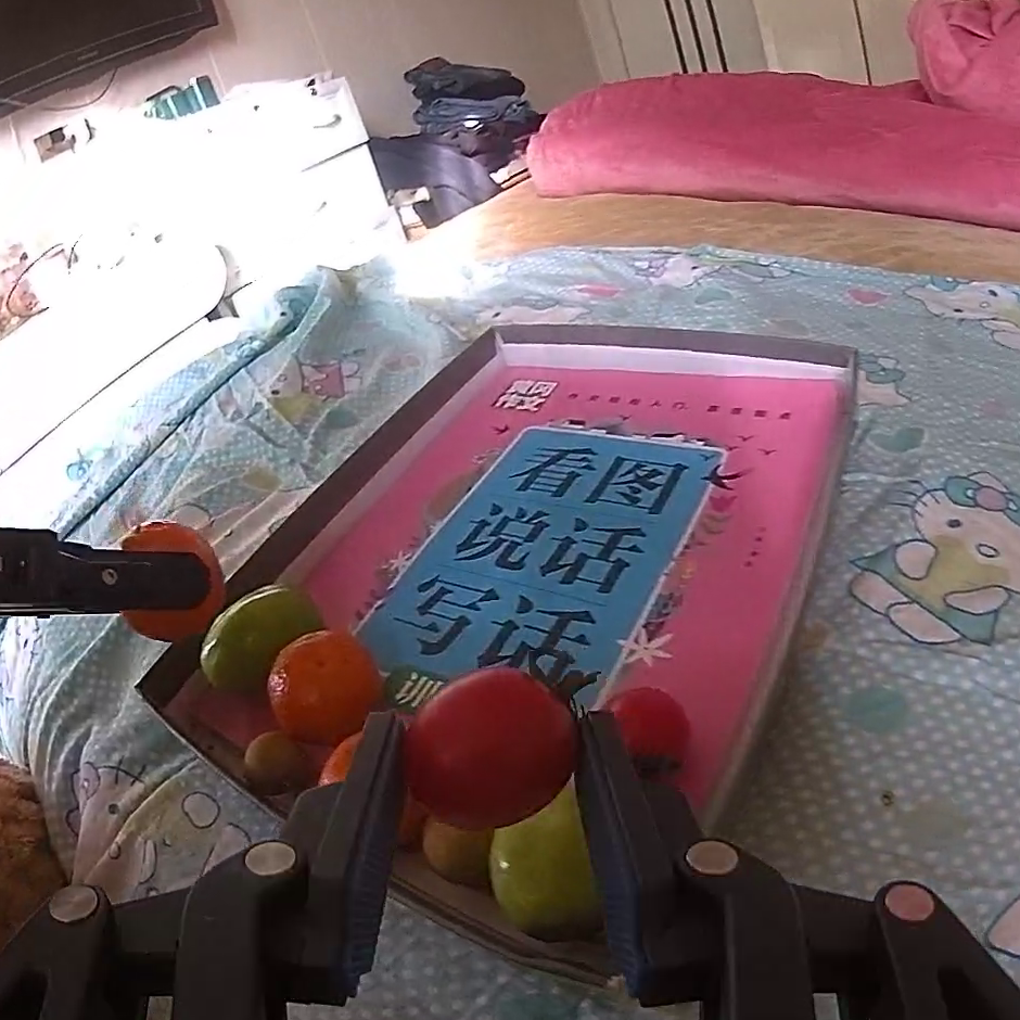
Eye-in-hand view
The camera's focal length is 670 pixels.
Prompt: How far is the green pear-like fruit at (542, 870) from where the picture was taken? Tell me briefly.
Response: 5.8 inches from the camera.

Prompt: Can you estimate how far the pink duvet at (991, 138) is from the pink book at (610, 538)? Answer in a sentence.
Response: I get 27.3 inches.

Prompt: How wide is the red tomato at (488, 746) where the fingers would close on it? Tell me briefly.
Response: 1.2 inches or so.

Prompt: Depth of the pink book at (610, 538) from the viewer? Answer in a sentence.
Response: It's about 10.9 inches away.

